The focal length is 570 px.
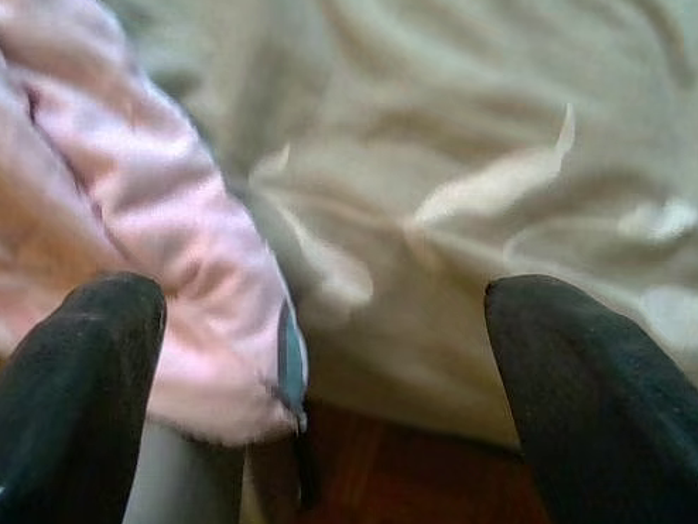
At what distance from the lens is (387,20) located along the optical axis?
23.1cm

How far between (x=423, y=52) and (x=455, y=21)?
0.74 inches

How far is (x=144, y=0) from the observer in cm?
21.8

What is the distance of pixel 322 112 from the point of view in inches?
9.06

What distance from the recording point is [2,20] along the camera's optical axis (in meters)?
0.188

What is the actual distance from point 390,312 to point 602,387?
0.177 metres

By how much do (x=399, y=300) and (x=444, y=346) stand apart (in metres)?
0.032

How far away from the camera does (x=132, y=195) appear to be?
19.8cm

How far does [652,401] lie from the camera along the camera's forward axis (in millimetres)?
63

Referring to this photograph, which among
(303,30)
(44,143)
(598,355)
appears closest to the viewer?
(598,355)

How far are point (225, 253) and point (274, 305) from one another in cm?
2.7

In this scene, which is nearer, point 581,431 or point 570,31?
point 581,431

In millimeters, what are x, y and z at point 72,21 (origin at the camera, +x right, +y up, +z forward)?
(-101, 88, 196)

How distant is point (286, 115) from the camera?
0.752 feet

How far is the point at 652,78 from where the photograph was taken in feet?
0.760

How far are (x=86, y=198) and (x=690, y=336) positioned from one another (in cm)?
24.4

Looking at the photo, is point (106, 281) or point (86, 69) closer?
point (106, 281)

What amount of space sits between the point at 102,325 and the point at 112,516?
26mm

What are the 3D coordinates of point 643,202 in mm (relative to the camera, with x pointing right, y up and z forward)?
(118, 24, 230)

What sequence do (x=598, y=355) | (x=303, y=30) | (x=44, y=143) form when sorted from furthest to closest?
(x=303, y=30), (x=44, y=143), (x=598, y=355)

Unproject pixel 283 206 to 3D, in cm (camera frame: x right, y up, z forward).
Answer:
(-2.8, 2.3, 23.2)

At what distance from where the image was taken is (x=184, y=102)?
22.2 centimetres

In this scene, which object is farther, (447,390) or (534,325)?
(447,390)
